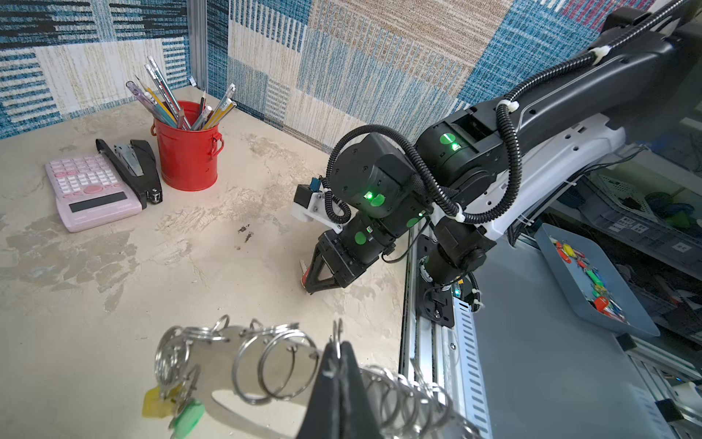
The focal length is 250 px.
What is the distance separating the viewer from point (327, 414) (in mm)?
62

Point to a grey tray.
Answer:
(562, 246)

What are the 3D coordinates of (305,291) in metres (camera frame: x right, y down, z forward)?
(-0.050, 0.117, 0.386)

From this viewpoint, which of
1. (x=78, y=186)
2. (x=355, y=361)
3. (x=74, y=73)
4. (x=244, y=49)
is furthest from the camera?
(x=244, y=49)

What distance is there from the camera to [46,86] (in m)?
0.441

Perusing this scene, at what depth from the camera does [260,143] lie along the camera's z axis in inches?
24.72

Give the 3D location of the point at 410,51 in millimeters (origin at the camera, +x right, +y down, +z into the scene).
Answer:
(172, -349, 569)

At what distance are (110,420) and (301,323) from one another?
205mm

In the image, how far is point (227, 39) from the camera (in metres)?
0.679

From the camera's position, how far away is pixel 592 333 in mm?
545

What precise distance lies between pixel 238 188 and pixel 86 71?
375mm

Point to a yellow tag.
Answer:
(156,402)

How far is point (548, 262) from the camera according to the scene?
26.41 inches

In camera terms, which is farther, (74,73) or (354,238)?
(74,73)

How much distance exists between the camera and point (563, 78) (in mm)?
248

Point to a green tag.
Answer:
[188,415]

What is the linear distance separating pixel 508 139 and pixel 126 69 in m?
0.759

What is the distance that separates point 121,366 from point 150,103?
0.301m

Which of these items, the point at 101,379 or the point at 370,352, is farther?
the point at 370,352

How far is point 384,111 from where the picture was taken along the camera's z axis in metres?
0.658
